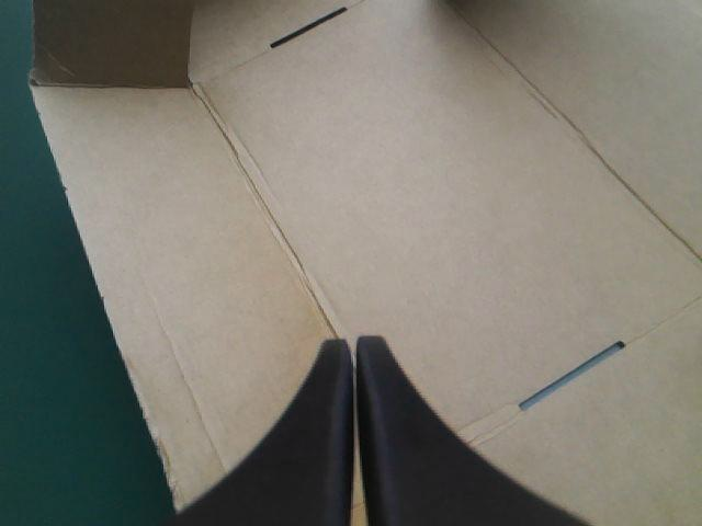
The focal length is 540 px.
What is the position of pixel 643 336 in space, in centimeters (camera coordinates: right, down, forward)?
(13.4, 4.6, 24.8)

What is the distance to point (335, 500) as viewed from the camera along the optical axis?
0.205 feet

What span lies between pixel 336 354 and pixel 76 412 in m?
0.224

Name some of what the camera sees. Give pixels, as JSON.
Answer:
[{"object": "board", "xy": [439, 219]}]

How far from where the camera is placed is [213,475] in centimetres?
21.4

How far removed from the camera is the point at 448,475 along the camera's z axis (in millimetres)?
68

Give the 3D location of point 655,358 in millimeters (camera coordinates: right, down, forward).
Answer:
(137, 55, 243)

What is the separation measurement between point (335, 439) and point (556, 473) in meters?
0.182

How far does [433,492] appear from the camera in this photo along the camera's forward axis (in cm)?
6.4

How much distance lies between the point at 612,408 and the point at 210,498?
0.218 metres

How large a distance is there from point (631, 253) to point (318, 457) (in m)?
0.238

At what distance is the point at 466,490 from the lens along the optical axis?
0.210 feet

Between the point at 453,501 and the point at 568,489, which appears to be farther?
the point at 568,489

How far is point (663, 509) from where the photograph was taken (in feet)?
0.707

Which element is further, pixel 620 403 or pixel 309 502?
pixel 620 403

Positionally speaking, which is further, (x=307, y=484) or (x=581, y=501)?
(x=581, y=501)

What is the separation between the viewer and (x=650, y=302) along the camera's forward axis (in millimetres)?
253

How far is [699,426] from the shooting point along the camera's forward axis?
0.229 metres
